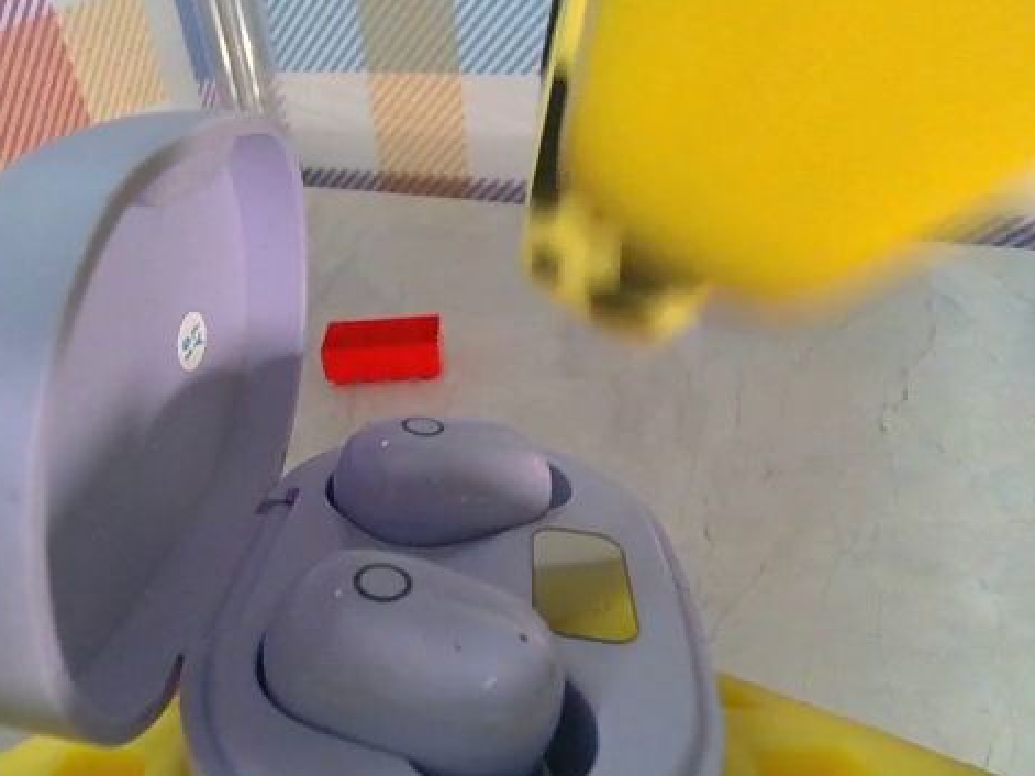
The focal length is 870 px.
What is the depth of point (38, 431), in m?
0.042
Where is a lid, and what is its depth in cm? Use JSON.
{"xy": [150, 372], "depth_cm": 7.5}
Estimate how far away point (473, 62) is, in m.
0.696
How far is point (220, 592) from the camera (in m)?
0.074
